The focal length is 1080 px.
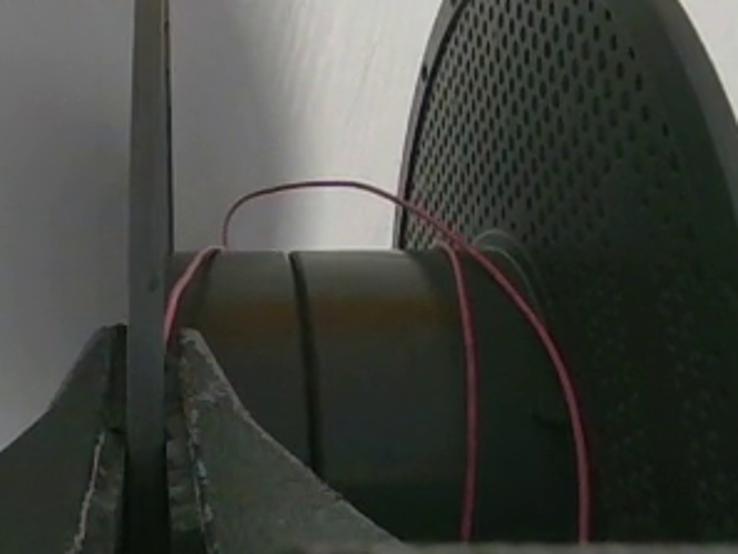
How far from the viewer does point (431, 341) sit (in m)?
0.174

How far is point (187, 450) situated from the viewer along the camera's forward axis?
0.098 m

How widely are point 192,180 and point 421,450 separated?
5.47 inches

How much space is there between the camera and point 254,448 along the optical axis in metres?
0.099

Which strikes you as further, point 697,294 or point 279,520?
point 697,294

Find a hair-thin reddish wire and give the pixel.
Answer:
(468,331)

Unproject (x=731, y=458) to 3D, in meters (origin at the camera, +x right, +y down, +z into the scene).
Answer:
(0.039, 0.020, 0.128)

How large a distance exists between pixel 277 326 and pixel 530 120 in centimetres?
5.3

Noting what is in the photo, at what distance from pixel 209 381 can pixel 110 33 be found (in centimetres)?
15.8

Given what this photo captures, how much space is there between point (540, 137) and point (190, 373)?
0.079 metres

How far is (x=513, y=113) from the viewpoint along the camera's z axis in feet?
0.611

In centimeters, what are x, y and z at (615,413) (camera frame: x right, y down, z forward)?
(3.2, 1.8, 15.3)

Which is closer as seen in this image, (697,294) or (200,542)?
(200,542)

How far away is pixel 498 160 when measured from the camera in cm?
19.3

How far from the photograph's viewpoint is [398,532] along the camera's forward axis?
0.166 m

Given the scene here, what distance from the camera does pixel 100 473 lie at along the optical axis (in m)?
0.091

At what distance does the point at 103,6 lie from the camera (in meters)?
0.249

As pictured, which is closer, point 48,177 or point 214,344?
point 214,344
